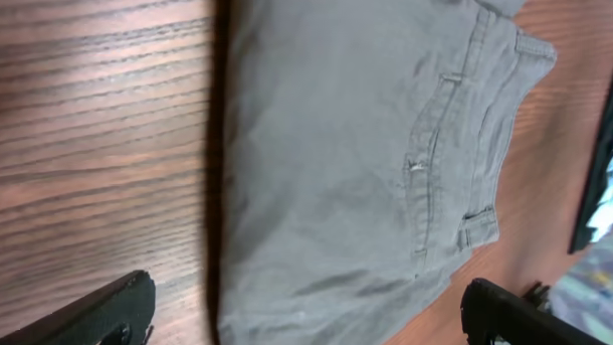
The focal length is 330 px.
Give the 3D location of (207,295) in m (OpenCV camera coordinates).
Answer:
(-0.058, 0.072, 0.192)

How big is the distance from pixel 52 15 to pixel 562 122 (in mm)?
569

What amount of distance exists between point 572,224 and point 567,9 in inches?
17.89

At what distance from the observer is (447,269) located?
0.319 meters

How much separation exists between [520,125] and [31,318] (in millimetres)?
456

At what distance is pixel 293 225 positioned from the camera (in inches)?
6.80

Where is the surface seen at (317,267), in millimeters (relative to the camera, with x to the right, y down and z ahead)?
(6, 56, 193)

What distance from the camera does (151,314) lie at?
9.6cm

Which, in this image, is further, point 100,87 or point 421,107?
point 421,107

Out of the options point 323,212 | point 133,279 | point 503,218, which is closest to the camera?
point 133,279

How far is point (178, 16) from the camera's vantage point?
14.7 cm

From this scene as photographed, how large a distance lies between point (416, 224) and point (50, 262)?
21.7 cm

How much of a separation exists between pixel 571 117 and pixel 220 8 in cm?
53.7

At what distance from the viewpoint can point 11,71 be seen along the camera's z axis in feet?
0.395

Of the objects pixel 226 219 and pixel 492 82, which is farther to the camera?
pixel 492 82

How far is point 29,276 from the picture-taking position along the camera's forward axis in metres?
0.139

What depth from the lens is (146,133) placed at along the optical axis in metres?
0.151

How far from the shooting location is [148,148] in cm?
15.3

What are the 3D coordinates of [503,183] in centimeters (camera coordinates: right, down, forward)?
(24.2, 1.4, 39.3)

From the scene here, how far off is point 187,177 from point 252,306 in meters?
0.077

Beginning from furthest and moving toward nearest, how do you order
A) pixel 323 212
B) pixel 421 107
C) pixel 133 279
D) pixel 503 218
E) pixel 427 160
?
pixel 503 218
pixel 427 160
pixel 421 107
pixel 323 212
pixel 133 279

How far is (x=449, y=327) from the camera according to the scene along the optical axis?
1.344 feet

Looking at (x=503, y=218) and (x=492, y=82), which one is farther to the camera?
(x=503, y=218)
